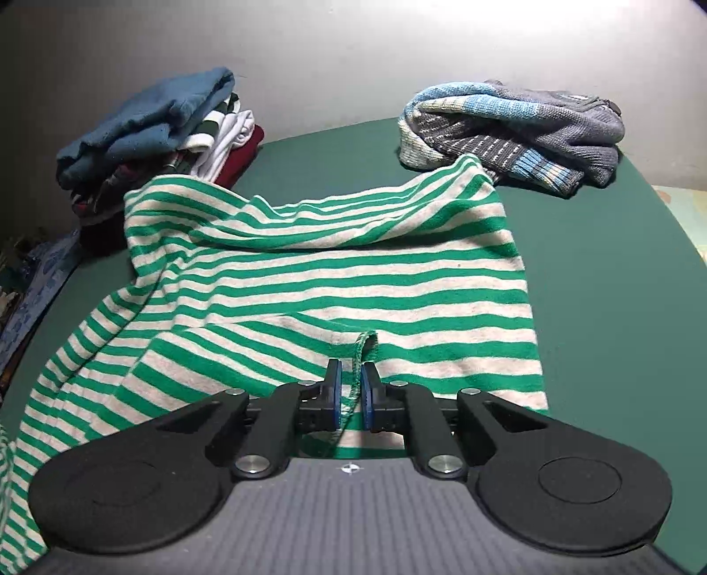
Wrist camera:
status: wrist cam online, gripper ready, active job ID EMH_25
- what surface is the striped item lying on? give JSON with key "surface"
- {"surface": "dark green tabletop"}
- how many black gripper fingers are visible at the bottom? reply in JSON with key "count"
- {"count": 2}
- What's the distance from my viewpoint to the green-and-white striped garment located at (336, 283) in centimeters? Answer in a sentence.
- Its depth is about 22.2 cm.
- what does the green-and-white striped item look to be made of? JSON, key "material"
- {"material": "fabric"}
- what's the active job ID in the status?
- EMH_25
